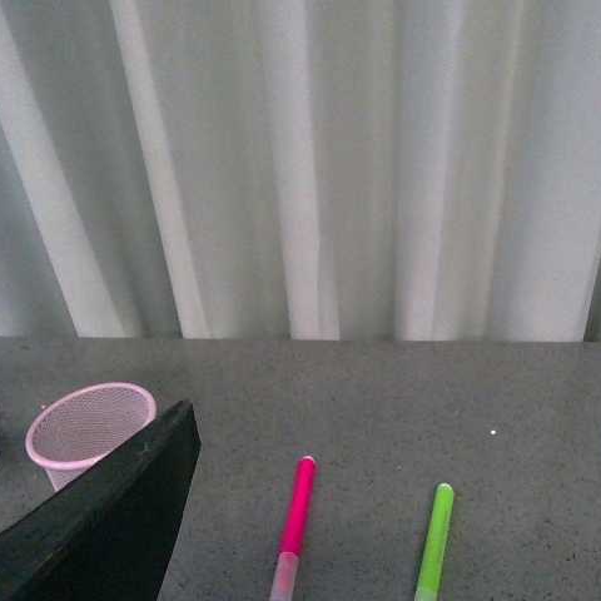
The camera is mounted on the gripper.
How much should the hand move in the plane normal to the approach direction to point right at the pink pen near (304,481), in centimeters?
5.1 to the left; 27.9 down
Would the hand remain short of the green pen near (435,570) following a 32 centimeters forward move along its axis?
nope
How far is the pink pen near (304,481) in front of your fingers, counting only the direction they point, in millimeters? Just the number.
223
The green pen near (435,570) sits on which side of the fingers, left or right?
right
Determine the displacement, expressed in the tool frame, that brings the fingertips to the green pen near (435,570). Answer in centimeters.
5.2 to the right; 27.8 down; 14.1 forward
